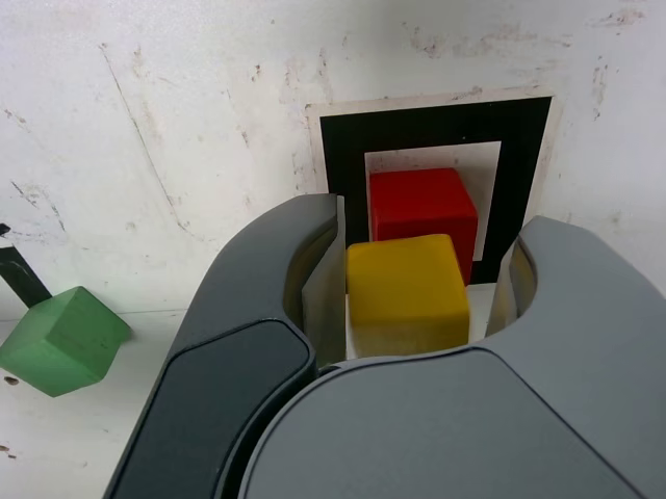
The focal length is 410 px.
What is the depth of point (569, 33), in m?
0.15
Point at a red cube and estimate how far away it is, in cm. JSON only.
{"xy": [414, 203], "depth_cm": 16.7}
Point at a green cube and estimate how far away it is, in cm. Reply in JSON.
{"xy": [60, 348], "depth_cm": 21.2}
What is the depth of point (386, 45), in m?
0.15
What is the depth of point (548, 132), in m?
0.18
